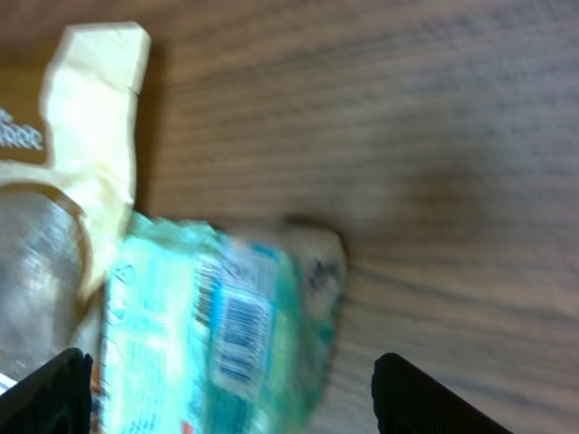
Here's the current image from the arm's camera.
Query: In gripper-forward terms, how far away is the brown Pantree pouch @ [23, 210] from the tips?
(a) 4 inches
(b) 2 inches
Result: (a)
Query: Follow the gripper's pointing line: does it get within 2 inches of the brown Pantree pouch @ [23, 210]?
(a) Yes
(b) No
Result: (b)
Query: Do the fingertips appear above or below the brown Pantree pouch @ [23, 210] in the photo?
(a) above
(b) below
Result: (b)
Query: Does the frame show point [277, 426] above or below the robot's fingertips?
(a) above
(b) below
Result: (b)
